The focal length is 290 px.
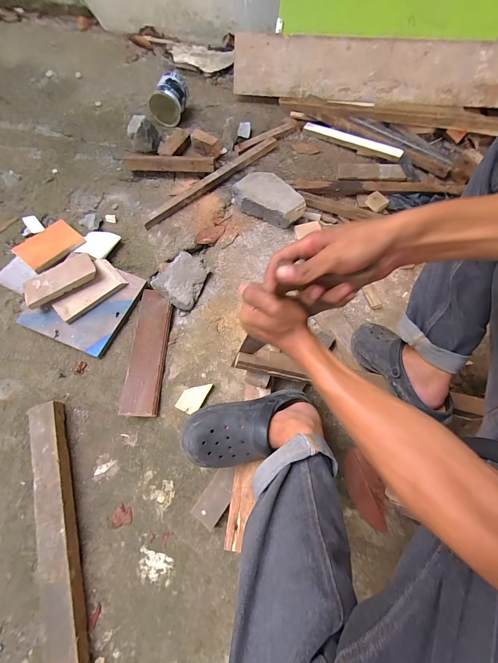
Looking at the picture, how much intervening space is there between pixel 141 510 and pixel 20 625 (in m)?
0.29

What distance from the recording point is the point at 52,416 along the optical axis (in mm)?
643

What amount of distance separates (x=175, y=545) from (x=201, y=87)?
1488mm

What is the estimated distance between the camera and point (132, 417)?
685mm

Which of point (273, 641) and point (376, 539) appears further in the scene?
point (376, 539)

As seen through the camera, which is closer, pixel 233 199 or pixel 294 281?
pixel 294 281

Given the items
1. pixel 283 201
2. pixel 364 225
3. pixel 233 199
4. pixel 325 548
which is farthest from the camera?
pixel 233 199

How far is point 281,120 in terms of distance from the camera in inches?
42.29

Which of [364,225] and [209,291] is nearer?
[364,225]

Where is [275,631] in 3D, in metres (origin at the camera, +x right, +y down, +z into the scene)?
(0.027, 0.301, 0.286)

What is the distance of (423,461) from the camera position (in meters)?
0.25

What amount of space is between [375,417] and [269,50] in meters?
1.31

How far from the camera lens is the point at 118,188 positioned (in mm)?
941

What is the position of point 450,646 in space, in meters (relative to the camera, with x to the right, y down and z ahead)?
(0.156, 0.244, 0.221)

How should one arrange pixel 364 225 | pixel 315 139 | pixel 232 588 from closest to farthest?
pixel 364 225, pixel 232 588, pixel 315 139

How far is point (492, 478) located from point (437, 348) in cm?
30.3

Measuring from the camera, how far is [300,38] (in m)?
0.99

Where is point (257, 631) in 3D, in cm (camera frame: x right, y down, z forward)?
(0.9, 31.7, 30.2)

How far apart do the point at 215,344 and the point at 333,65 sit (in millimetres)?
1103

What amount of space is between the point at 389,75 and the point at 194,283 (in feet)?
3.46

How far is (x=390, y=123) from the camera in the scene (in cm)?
99.3

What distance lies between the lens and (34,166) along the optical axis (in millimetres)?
966

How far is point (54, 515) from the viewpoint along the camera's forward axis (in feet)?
1.89
